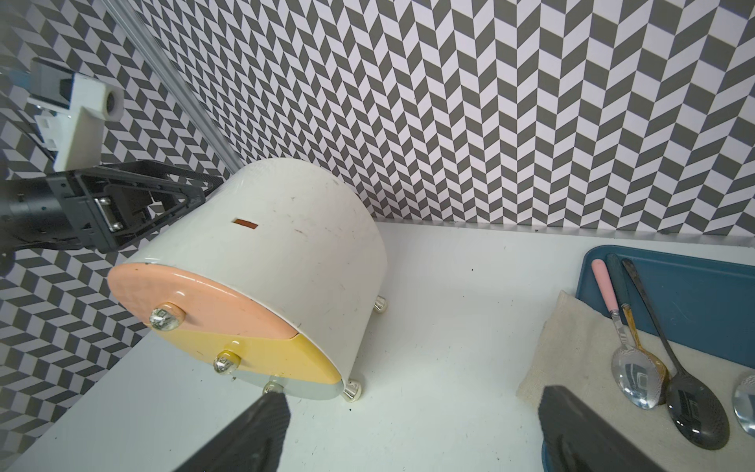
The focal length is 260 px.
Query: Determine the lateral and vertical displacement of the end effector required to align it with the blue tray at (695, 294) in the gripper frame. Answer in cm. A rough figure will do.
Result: The in-plane displacement from the gripper axis to the blue tray at (695, 294) amounts to 36 centimetres to the right and 10 centimetres down.
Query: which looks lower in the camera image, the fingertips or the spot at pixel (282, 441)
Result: The spot at pixel (282, 441) is lower in the camera image.
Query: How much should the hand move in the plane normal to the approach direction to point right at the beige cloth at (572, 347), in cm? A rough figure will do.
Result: It's 19 centimetres to the right and 13 centimetres down in the gripper's frame.
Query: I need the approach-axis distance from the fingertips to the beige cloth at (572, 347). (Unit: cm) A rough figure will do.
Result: Roughly 15 centimetres ahead of the tips.
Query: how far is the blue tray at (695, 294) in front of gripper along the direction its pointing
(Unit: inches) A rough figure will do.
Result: Still 8 inches.
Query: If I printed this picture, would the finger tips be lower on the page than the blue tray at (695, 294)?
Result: Yes.
